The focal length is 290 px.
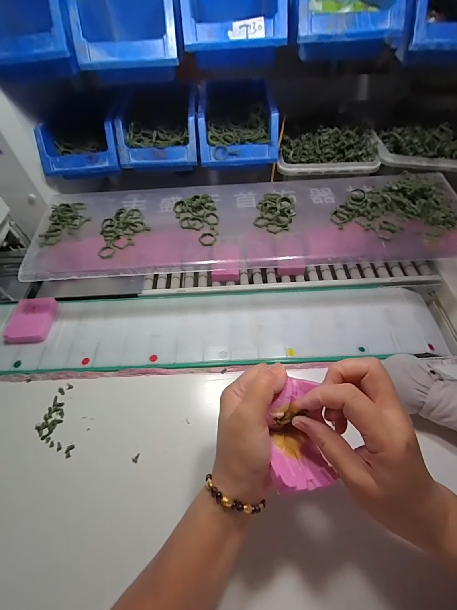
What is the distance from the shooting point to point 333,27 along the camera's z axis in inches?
13.10

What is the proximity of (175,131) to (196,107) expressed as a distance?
4.9cm

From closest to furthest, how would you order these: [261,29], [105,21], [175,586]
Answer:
[175,586] < [261,29] < [105,21]

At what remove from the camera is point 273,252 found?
485mm

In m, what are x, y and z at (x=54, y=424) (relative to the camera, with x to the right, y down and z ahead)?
(-0.218, 0.149, 0.362)

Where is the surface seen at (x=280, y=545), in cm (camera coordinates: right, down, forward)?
(5.2, 23.9, 28.7)

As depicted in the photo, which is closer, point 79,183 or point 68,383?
point 68,383

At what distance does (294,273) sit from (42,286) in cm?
43.2

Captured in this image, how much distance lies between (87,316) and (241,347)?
0.793 feet

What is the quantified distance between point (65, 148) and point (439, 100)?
644 millimetres

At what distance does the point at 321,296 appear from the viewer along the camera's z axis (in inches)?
17.57

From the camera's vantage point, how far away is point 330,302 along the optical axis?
43.8cm

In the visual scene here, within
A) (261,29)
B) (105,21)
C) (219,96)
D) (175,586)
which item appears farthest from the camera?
(219,96)

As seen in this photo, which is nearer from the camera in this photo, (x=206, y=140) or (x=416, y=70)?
(x=206, y=140)

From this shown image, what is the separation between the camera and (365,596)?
0.258 meters

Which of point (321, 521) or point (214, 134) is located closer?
point (321, 521)

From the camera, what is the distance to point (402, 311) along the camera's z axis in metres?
0.431

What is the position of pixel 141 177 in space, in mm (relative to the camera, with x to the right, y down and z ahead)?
(-205, -298, 677)

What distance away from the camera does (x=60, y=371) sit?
15.67 inches

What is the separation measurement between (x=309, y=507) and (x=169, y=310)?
11.97 inches

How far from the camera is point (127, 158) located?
1.477 ft

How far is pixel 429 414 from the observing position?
0.323m

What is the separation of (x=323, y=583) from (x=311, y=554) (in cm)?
2.2
